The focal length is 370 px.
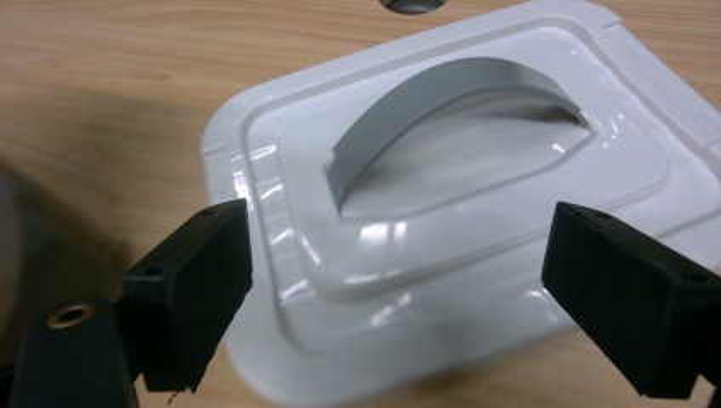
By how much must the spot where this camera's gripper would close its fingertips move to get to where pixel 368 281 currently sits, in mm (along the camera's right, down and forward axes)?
(-5, 27, 47)

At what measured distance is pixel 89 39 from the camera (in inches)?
10.58

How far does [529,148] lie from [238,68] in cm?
17.9

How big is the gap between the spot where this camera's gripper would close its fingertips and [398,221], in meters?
0.060

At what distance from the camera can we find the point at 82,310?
0.200 feet

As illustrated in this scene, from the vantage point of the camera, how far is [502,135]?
0.616 feet

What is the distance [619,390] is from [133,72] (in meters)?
0.311

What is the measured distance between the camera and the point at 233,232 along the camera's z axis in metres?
0.088

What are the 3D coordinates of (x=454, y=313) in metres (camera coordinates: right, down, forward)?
(0.038, 0.045, 0.149)

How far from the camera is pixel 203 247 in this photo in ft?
0.244

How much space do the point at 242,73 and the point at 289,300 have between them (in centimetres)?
15.0

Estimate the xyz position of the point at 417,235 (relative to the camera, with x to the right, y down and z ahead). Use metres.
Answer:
(0.026, 0.014, 0.167)

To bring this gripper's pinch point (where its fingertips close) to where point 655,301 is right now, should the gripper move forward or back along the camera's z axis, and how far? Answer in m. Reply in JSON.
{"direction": "back", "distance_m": 0.046}

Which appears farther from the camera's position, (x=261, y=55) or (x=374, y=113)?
(x=261, y=55)

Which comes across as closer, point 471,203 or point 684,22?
point 471,203

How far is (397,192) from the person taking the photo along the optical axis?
179 mm

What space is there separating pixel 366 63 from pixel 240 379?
17.2 cm

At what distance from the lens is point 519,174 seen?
0.176 m

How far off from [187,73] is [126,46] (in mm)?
64

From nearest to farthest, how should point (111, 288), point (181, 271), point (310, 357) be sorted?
point (181, 271), point (310, 357), point (111, 288)

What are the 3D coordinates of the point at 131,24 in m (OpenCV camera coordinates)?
(-0.169, -0.133, 0.272)

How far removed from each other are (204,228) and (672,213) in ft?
0.612

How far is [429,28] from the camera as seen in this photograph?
9.18 inches

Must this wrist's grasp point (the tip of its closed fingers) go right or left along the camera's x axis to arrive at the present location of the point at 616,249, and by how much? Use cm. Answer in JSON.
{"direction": "right", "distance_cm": 4.3}

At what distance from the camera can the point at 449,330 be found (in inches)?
5.76

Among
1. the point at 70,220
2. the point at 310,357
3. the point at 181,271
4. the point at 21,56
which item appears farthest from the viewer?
the point at 21,56
